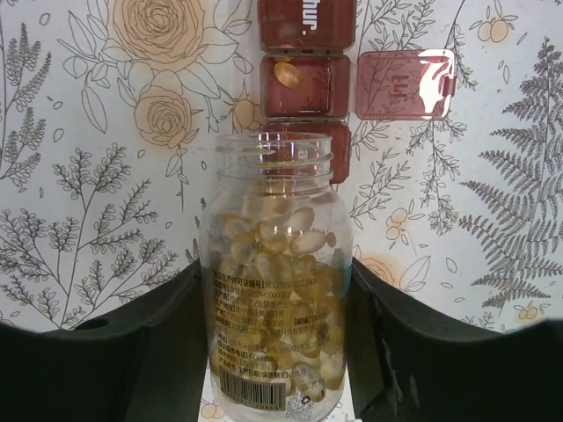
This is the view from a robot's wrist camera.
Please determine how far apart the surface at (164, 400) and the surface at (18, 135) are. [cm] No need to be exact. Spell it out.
Fourteen centimetres.
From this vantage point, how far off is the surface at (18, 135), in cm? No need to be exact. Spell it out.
Fifteen centimetres.
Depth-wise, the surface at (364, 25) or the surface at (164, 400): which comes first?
The surface at (164, 400).
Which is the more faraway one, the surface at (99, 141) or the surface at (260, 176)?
The surface at (99, 141).
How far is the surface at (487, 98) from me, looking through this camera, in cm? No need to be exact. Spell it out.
Eighteen centimetres.
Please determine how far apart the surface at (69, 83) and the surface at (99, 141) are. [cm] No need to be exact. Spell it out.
Three centimetres.
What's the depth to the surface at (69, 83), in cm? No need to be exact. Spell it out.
Fifteen centimetres.
